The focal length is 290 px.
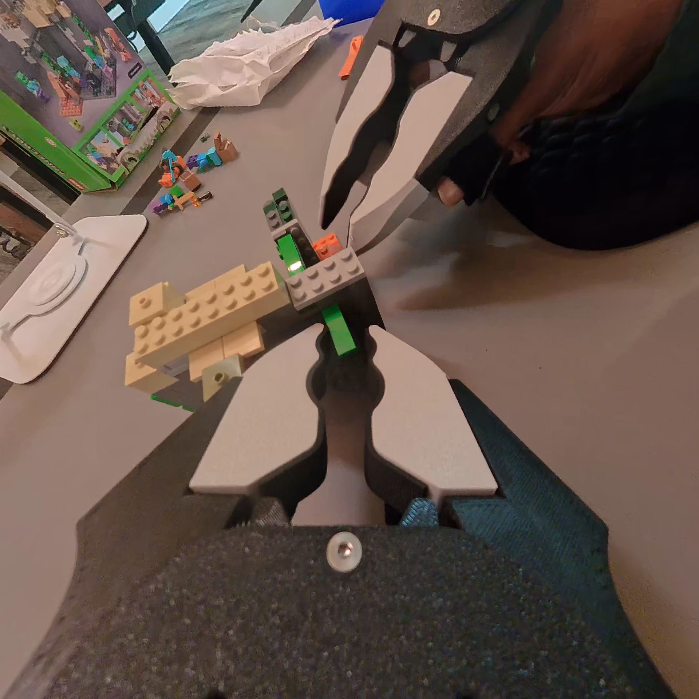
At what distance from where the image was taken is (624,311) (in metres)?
0.16

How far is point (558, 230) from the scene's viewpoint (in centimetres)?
18.3

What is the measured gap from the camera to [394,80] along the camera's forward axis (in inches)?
5.75

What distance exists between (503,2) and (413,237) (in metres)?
0.13

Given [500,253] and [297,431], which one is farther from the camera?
[500,253]

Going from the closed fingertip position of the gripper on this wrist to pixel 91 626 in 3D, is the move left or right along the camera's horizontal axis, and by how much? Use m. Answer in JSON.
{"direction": "left", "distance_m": 0.037}

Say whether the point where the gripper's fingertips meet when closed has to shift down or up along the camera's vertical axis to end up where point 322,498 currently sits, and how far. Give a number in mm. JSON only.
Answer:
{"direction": "down", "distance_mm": 93}

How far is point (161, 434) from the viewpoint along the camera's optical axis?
218mm

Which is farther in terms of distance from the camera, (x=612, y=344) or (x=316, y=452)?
(x=612, y=344)

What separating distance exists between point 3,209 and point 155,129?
6.869 ft

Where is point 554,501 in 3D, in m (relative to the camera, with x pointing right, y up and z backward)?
(0.043, -0.032, -0.061)

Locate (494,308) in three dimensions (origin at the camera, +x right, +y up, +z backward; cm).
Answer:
(9.1, 2.6, -18.4)

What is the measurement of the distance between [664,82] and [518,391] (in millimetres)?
175

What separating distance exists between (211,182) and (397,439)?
405 mm

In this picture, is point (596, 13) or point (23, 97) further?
point (23, 97)

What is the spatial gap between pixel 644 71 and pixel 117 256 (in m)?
0.46

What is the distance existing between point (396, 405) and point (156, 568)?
0.201 ft

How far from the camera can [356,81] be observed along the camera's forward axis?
0.532 ft

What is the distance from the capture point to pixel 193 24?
11.560 feet

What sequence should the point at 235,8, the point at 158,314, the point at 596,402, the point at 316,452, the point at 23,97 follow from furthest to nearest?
the point at 235,8 > the point at 23,97 > the point at 596,402 > the point at 158,314 > the point at 316,452

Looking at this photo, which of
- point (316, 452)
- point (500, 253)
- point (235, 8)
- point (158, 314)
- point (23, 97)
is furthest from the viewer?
point (235, 8)

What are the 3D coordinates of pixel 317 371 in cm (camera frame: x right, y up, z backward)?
(-1.1, -0.8, -9.9)

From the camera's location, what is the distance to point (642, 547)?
0.396ft

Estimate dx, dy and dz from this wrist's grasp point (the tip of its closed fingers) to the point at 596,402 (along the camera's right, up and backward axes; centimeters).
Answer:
(12.5, -3.6, -0.3)

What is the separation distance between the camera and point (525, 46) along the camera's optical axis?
109 millimetres

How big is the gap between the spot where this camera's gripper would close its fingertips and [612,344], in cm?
14.2

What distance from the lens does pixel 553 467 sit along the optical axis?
0.462ft
